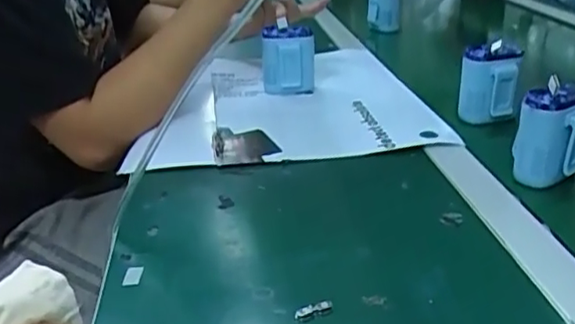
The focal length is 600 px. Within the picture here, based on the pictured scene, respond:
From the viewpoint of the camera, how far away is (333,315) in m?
0.390

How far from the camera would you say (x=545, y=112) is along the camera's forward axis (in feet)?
1.652

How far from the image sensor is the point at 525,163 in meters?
0.538

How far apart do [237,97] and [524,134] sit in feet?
1.282

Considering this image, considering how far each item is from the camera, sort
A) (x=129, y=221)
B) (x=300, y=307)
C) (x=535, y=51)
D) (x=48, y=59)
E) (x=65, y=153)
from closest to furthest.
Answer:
(x=300, y=307) → (x=129, y=221) → (x=48, y=59) → (x=65, y=153) → (x=535, y=51)

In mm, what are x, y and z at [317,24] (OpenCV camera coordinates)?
(42, -195, 856)

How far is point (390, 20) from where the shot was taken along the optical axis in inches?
42.05

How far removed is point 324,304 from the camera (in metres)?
0.390

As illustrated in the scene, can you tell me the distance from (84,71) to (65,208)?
0.238m

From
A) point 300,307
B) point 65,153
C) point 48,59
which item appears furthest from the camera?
point 65,153

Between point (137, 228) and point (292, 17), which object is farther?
point (292, 17)

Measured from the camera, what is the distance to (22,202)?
80.7 centimetres

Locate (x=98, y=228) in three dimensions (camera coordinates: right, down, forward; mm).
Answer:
(-242, 84, 770)

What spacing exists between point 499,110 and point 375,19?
45.8 cm

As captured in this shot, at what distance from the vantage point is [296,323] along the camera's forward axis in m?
0.388

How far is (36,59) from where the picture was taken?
24.58 inches

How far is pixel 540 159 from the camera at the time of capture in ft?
1.722

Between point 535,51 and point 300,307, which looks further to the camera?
point 535,51

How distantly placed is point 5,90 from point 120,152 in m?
0.144

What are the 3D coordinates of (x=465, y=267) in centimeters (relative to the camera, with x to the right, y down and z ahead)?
(12.8, 7.5, 43.1)

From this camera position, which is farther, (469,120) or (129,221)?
(469,120)

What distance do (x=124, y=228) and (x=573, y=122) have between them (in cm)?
38.5

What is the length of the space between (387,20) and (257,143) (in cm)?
52.6
